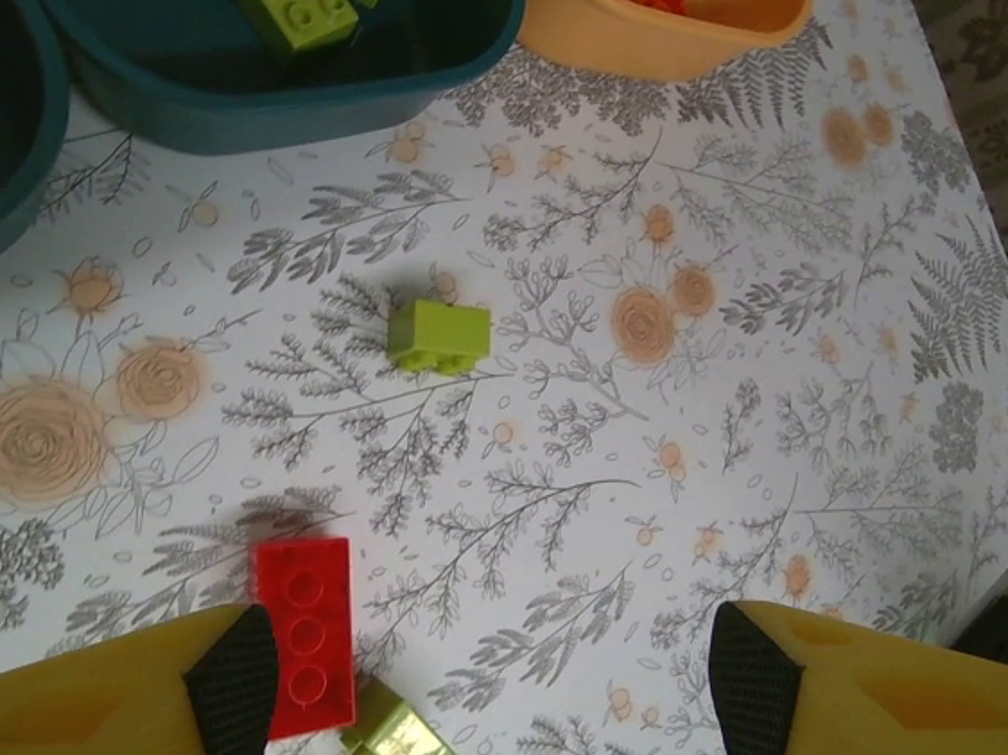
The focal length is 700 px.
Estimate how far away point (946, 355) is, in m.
0.460
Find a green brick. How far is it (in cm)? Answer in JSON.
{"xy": [406, 745], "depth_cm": 23.8}
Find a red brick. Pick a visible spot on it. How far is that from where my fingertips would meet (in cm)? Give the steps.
Where the fingertips would meet: at (493, 635), depth ≈ 9.4 cm
Red brick: at (304, 630), depth ≈ 23.7 cm
Ahead = object depth − fingertip depth = 23.7 − 9.4 = 14.3 cm
Right of the fingertips ≈ -6.2 cm
Down from the fingertips ≈ 5.1 cm
Distance = √(ahead² + right² + down²) = √(14.3² + (-6.2)² + 5.1²) = 16.4 cm
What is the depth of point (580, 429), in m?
0.323
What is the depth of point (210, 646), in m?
0.077
